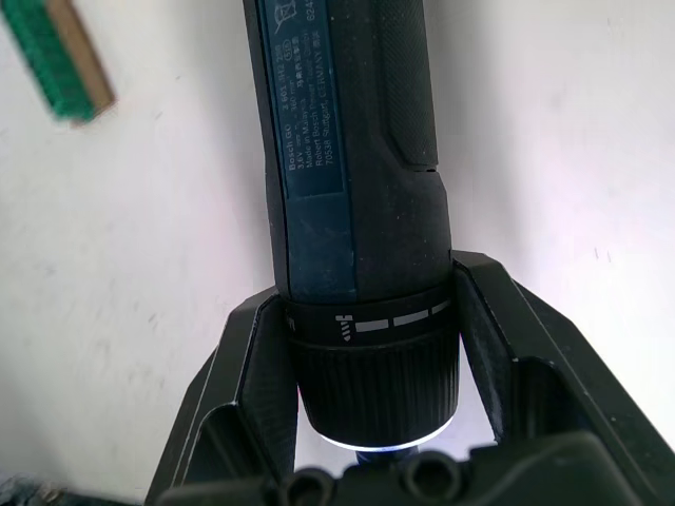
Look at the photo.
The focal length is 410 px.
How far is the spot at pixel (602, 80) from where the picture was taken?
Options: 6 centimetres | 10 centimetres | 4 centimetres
10 centimetres
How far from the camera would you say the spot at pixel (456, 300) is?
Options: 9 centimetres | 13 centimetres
9 centimetres
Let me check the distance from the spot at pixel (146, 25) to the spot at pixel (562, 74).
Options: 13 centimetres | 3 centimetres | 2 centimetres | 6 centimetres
13 centimetres
